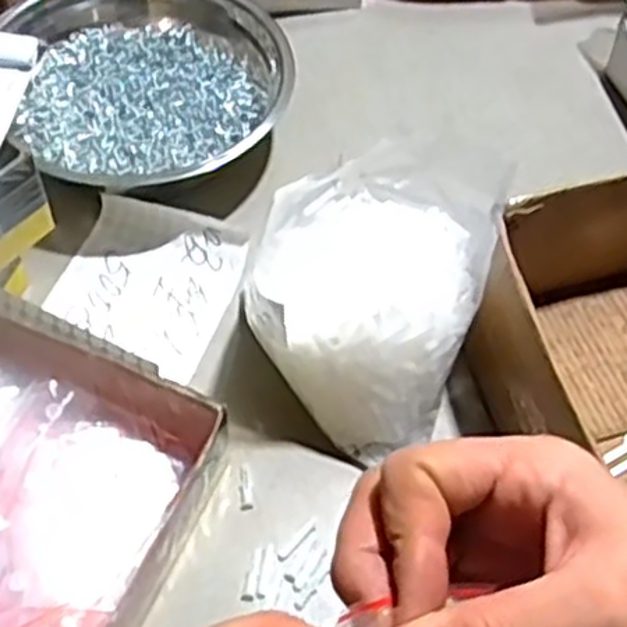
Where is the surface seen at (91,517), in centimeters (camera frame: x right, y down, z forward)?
(-12.9, 11.8, 53.3)

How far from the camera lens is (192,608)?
1.790ft

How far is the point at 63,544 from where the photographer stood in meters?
0.517

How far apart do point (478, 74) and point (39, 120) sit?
1.312 feet

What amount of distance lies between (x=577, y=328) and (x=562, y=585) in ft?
1.433

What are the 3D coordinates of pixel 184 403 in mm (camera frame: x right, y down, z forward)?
(-78, 54, 549)

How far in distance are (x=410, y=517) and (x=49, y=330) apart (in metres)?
0.356

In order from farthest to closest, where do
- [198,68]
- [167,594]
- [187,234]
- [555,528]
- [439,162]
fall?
[198,68], [187,234], [439,162], [167,594], [555,528]

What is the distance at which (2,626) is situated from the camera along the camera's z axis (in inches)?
19.32

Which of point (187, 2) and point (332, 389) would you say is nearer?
point (332, 389)

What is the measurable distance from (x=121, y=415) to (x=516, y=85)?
0.492m

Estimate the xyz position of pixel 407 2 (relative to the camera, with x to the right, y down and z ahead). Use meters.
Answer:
(0.095, -0.315, 0.875)

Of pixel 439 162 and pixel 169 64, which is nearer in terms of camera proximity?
pixel 439 162

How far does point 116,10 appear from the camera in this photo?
2.302 feet

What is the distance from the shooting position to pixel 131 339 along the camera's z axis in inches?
25.38

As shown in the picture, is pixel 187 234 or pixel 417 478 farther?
pixel 187 234

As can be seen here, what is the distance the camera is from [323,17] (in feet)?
2.808

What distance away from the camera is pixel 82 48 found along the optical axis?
766mm

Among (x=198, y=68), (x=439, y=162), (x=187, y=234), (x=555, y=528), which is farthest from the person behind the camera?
(x=198, y=68)

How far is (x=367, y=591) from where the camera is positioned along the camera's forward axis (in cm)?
26.5

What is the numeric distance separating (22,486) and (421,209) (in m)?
0.312

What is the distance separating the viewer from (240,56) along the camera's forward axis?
78.0cm

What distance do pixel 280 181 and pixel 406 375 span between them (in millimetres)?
239
